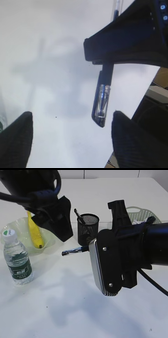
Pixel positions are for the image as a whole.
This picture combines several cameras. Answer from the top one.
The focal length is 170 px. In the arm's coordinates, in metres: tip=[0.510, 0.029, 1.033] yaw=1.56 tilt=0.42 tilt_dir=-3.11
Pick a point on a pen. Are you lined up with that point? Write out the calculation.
Pen: at (103, 101)
Going straight down, the gripper lands at: (72, 99)
Error right in the image ~ 0.029 m
Error up in the image ~ 0.012 m
Image right, in the arm's axes = (cos(yaw), sin(yaw)) = (cos(1.56), sin(1.56)) = (0.011, 1.000)
Image up, in the arm's axes = (-sin(yaw), cos(yaw)) = (-1.000, 0.011)
Move = error right * image right + error up * image up = 0.029 * (0.011, 1.000) + 0.012 * (-1.000, 0.011) = (-0.012, 0.029) m
New position = tip + move = (0.510, 0.029) + (-0.012, 0.029) = (0.498, 0.058) m
Distance to move = sqrt((-0.012)**2 + 0.029**2) = 0.031 m
Lined up (within 0.02 m)? 0.031 >= 0.02, so no
